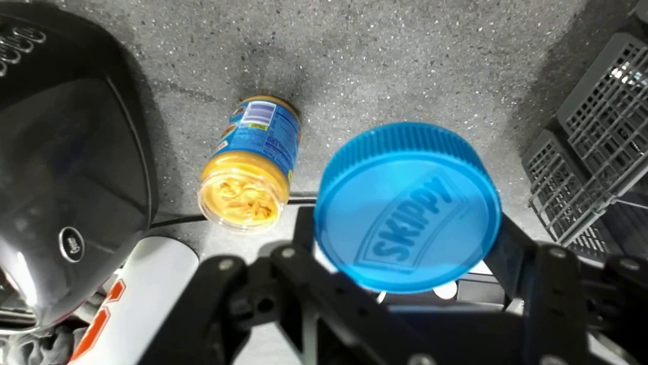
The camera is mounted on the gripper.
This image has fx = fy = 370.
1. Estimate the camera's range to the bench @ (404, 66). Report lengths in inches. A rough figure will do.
Close to 13 in.
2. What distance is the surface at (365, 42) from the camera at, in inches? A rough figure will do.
Estimated at 13 in.
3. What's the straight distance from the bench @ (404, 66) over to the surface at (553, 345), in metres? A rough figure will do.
That's roughly 0.30 m.
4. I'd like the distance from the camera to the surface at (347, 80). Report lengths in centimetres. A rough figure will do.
35 cm.
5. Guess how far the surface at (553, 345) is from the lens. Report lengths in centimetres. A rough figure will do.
It's 7 cm away.
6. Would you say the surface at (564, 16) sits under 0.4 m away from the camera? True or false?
true
